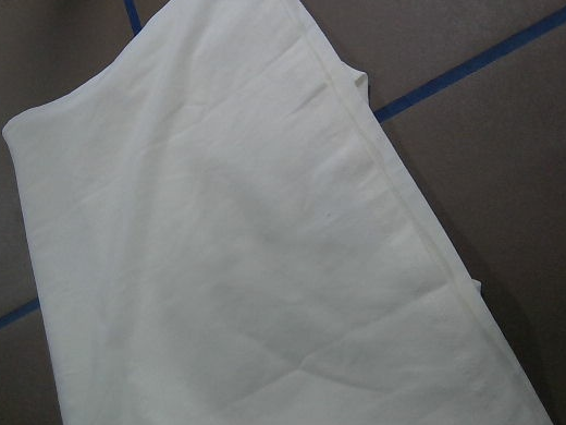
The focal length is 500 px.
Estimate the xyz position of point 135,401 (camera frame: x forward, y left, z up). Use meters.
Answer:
(0.376, 0.109, -0.140)

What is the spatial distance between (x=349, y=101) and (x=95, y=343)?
0.27 metres

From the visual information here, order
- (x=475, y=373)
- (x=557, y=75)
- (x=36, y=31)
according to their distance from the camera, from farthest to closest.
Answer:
1. (x=36, y=31)
2. (x=557, y=75)
3. (x=475, y=373)

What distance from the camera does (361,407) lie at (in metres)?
0.32

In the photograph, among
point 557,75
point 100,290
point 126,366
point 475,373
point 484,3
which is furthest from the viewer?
point 100,290

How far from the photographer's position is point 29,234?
46.7 centimetres

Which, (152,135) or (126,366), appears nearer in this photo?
(126,366)

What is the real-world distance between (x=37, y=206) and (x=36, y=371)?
0.487 feet

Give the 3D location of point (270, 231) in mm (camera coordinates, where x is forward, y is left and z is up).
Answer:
(369, 9, -14)

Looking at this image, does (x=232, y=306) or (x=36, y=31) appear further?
(x=36, y=31)

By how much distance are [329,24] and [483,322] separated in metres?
0.25

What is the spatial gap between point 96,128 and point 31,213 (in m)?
0.10

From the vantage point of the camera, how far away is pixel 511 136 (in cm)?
31.9

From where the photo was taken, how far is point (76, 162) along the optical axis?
473mm

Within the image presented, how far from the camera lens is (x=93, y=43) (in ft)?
1.66

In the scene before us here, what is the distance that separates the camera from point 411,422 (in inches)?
11.88

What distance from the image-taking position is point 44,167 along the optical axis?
19.10 inches

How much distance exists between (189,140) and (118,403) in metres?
0.21

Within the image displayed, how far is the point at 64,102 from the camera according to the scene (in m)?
0.49

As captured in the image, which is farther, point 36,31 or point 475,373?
point 36,31

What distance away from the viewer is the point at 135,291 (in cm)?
40.2

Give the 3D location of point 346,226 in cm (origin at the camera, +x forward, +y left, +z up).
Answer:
(34.6, -4.4, -0.9)

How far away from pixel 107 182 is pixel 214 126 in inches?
4.60
